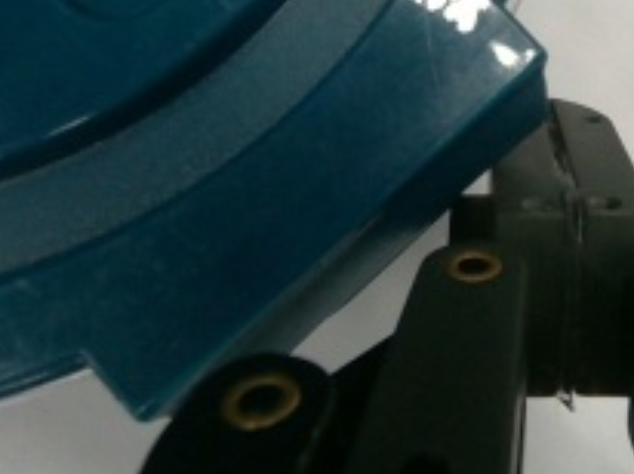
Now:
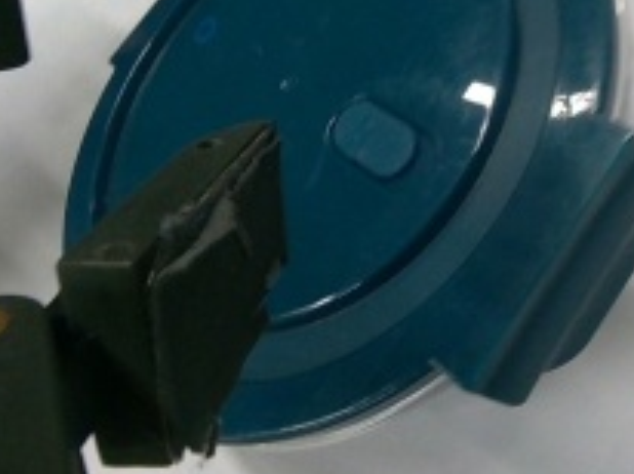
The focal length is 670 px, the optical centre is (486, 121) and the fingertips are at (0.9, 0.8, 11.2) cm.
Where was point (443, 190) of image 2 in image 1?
[183, 38]
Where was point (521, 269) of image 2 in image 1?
[297, 227]
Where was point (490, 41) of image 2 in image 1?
out of view
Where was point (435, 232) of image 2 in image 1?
[148, 109]
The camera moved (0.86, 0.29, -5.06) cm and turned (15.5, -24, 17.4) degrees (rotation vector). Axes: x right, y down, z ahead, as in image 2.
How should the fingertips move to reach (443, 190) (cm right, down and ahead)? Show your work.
Match in image 1: (183, 38)
Lens distortion: small
Without the rotation = (183, 38) rotated by (-15.5, 24, -17.4) degrees = (494, 266)
Shift in y = 266 − 190 = 76 px
Pixels from centre = 266 − 121 = 145 px
Depth = (focal length × move down − pixels from centre × move ahead) / shift = (670 × 0.29 − 145 × (-5.06)) / 76 = (194.3 − (-733.7)) / 76 = 928 / 76 = 12.2 cm
Right of the camera = (x − centre x) × depth / focal length = (443 − 486) × 12.2 / 670 = -0.8 cm
Down from the camera = (y − centre y) × depth / focal length = (190 − 121) × 12.2 / 670 = 1.3 cm
Offset = (right, down, depth) − fingertips = (-0.8, 1.3, 12.2) − (0.9, 0.8, 11.2) = (-1.7, 0.5, 1.0) cm
Between the fingers? maybe
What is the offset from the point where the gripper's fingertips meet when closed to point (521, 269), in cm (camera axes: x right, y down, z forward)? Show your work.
Match in image 1: (297, 227)
Lens distortion: small
Without the rotation = (297, 227) rotated by (-15.5, 24, -17.4) degrees = (649, 435)
Shift in y = 435 − 269 = 166 px
Pixels from centre = 435 − 121 = 314 px
Depth = (focal length × move down − pixels from centre × move ahead) / shift = (670 × 0.29 − 314 × (-5.06)) / 166 = (194.3 − (-1588.84)) / 166 = 1783.14 / 166 = 10.7 cm
Right of the camera = (x − centre x) × depth / focal length = (521 − 486) × 10.7 / 670 = 0.6 cm
Down from the camera = (y − centre y) × depth / focal length = (269 − 121) × 10.7 / 670 = 2.4 cm
Offset = (right, down, depth) − fingertips = (0.6, 2.4, 10.7) − (0.9, 0.8, 11.2) = (-0.3, 1.6, -0.5) cm
Between the fingers? maybe
